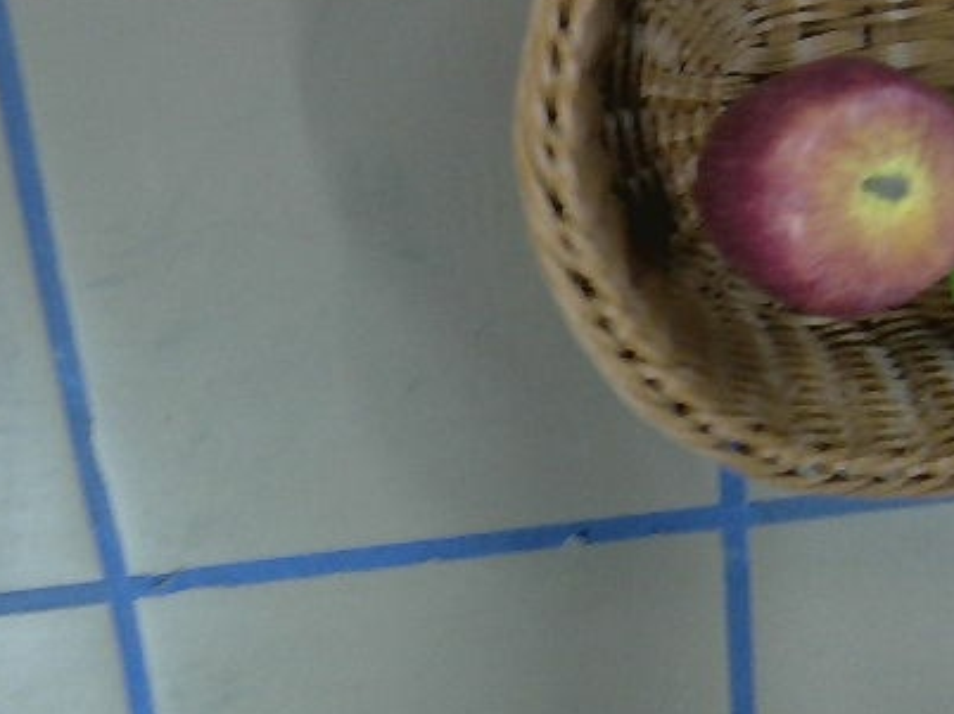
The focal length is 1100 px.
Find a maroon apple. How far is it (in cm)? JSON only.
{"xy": [843, 193], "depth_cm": 31.0}
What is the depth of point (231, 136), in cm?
37.7
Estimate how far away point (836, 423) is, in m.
0.35
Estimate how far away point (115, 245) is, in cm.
38.8
